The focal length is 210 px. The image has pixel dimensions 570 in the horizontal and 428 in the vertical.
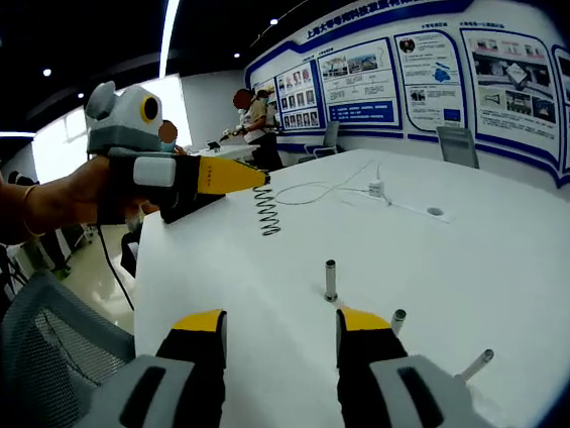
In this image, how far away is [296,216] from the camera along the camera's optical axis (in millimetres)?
490

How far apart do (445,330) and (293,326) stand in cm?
18.2

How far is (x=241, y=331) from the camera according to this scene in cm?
22.3

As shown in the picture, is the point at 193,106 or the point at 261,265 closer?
the point at 261,265

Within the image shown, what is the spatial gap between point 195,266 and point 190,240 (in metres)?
0.117

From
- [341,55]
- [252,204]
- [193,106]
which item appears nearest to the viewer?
[252,204]

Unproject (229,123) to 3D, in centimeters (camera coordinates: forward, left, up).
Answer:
(432.6, 123.6, 201.4)

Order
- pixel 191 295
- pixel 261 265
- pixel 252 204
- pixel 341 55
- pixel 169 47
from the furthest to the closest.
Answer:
pixel 169 47
pixel 341 55
pixel 252 204
pixel 261 265
pixel 191 295

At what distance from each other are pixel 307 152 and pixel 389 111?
158.9cm

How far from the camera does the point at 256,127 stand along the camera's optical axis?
237.5 centimetres

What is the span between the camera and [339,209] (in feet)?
1.603

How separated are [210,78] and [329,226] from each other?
4.853 metres

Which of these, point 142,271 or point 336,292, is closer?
point 336,292

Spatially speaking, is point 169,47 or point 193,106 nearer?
point 169,47

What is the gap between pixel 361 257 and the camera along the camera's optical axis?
1.038 ft

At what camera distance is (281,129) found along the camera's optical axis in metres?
3.886

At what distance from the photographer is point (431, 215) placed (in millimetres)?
388

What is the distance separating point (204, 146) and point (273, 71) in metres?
2.143

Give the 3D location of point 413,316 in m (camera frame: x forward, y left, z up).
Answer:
(0.195, -0.150, -0.120)

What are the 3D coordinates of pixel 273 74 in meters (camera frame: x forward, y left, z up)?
(3.332, 0.200, 2.597)

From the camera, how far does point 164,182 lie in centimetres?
12.9

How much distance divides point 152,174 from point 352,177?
2.218ft

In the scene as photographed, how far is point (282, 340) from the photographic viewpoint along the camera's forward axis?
0.206m
